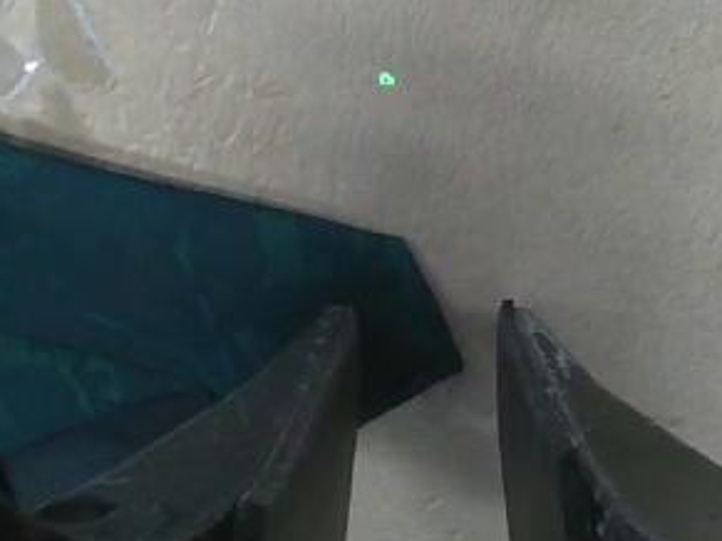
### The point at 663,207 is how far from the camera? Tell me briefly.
Roughly 13.9 cm.

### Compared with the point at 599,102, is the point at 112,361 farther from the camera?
yes

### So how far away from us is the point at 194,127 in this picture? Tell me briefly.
Estimated at 15.7 cm.

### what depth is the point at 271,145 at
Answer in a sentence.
Its depth is about 15.4 cm.

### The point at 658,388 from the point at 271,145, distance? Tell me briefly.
Looks like 7.1 cm.

